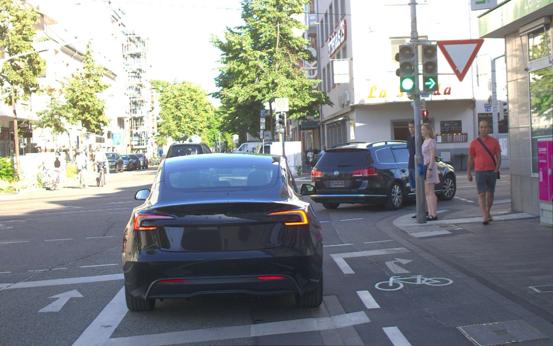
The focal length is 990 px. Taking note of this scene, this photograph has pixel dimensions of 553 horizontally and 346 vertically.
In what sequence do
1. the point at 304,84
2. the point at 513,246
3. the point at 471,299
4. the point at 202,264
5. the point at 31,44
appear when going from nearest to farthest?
the point at 202,264, the point at 471,299, the point at 513,246, the point at 31,44, the point at 304,84

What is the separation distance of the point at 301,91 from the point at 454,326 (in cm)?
4102

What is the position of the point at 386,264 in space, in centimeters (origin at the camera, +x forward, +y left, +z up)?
(1203, -136, -115)

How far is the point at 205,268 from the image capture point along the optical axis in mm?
8215

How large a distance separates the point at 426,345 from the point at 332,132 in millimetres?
58665

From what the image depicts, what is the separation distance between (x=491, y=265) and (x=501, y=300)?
202 centimetres

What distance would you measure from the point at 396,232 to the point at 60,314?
8.13 m

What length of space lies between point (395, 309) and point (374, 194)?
11130 millimetres

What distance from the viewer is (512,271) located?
10.6 meters

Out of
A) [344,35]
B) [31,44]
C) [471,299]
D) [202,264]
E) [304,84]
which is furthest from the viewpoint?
[344,35]

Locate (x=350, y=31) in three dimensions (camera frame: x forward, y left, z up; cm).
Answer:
(4969, -383, 689)

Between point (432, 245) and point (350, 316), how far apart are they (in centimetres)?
495

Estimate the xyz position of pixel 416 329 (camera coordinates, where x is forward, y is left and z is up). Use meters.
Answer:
(8.10, -1.17, -1.30)

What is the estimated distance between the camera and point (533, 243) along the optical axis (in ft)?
43.2

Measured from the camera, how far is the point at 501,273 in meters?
10.5

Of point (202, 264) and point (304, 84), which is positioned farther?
point (304, 84)

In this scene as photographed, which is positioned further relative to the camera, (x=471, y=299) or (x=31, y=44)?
(x=31, y=44)

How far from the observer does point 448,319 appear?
335 inches

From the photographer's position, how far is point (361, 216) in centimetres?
1975

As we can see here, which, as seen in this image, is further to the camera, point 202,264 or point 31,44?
point 31,44

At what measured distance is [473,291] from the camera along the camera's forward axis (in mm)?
9768

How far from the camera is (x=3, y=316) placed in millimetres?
9315

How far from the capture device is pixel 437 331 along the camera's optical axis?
8002mm
